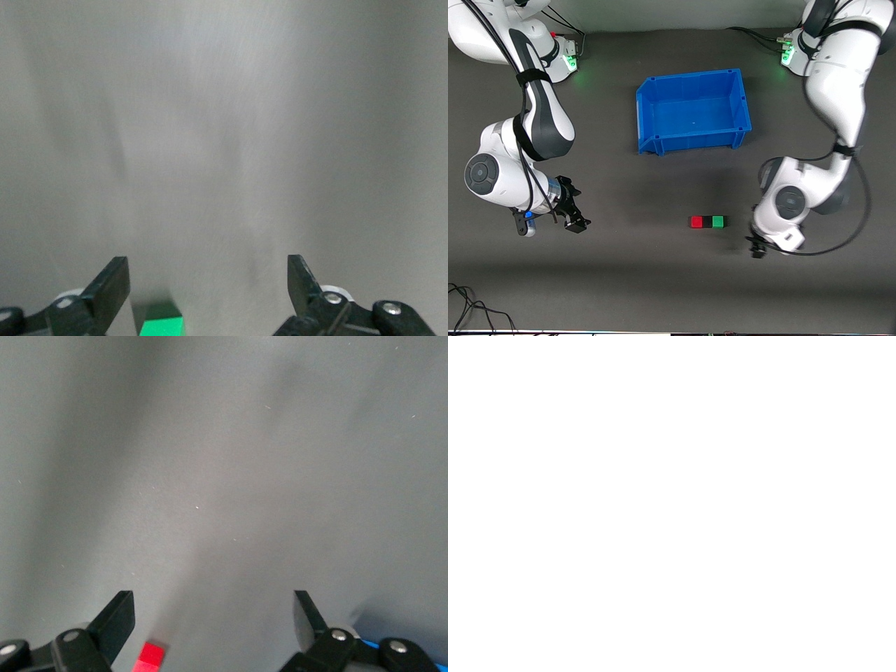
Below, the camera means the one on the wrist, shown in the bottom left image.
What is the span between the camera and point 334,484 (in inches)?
13.93

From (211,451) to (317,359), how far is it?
163mm

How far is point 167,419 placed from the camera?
33.5 centimetres

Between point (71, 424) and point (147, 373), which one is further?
point (71, 424)

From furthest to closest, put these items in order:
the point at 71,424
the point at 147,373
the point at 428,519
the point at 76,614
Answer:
the point at 76,614 → the point at 428,519 → the point at 71,424 → the point at 147,373

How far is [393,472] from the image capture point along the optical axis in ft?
1.138

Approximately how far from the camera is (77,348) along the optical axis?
1.030 ft

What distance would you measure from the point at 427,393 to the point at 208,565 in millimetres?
352

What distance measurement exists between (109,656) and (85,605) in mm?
360

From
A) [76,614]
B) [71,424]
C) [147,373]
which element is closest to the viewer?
[147,373]

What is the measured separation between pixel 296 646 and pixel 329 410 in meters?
0.364

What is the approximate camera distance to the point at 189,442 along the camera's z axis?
343 mm

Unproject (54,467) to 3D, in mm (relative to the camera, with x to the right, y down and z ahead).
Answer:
(-229, -50, 359)

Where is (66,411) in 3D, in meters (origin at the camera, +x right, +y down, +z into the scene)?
(-0.199, -0.117, 0.336)

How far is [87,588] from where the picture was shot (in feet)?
1.363

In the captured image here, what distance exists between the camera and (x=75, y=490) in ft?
1.205

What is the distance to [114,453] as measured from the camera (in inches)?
13.78

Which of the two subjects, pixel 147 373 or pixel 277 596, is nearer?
pixel 147 373

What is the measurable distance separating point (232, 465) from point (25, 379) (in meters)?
0.273

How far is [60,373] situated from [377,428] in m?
0.391

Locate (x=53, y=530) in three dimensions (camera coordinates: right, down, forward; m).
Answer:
(-0.249, 0.036, 0.387)

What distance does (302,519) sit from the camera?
1.214 ft

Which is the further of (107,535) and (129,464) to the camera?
(107,535)
